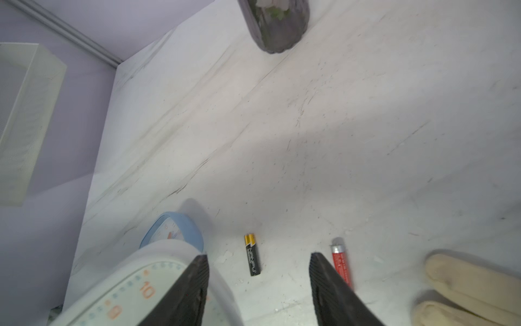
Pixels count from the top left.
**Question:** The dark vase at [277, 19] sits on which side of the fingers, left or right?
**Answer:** Right

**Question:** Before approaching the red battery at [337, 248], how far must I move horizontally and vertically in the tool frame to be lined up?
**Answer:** 8.9 cm right, 8.6 cm down

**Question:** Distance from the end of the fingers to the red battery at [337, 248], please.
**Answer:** 14.7 cm

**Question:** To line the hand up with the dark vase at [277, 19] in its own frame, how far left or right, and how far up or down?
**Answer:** 2.8 cm right, 13.9 cm up

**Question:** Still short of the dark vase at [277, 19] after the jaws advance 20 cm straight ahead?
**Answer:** Yes

